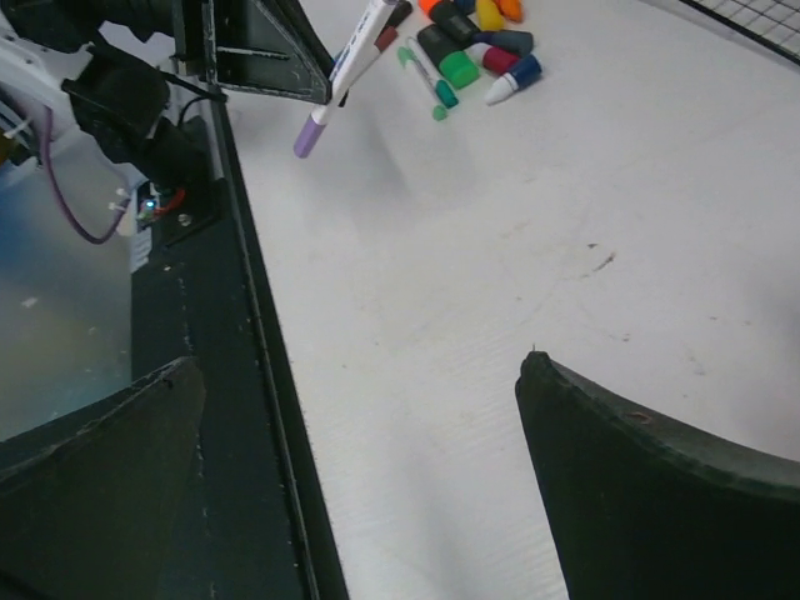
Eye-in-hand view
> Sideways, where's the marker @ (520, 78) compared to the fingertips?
right 5.2in
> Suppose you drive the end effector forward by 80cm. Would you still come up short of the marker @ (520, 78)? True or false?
false
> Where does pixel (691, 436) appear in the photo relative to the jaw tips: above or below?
below
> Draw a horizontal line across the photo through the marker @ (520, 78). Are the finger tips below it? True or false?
true
